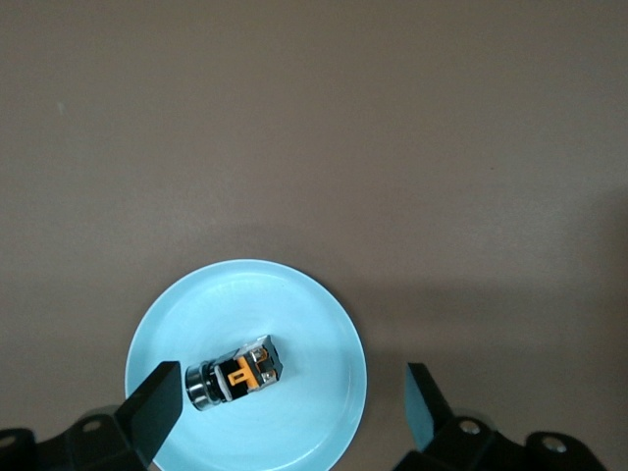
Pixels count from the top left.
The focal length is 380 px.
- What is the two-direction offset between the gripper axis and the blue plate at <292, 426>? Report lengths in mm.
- Left: 9 millimeters, down: 99 millimeters.
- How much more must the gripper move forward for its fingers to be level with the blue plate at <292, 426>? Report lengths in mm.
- 131 millimeters.
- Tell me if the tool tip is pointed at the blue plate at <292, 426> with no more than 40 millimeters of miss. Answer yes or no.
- No.
